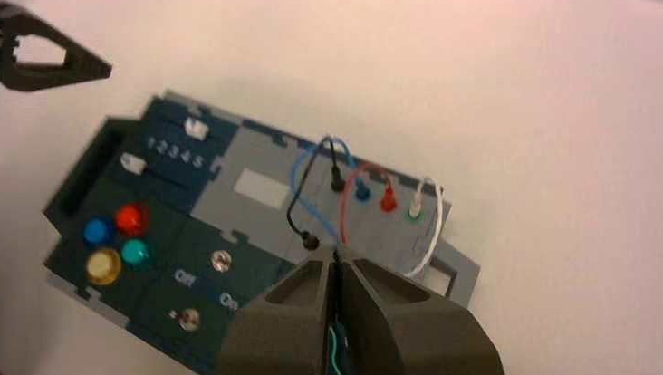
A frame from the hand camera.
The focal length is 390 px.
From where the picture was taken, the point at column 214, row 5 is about 56cm away.
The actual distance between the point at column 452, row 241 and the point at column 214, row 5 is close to 47cm.
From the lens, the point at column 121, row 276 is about 33cm away.
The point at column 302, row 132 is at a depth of 46cm.
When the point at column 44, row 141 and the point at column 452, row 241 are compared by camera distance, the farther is the point at column 44, row 141.
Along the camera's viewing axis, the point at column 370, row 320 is 9cm out.
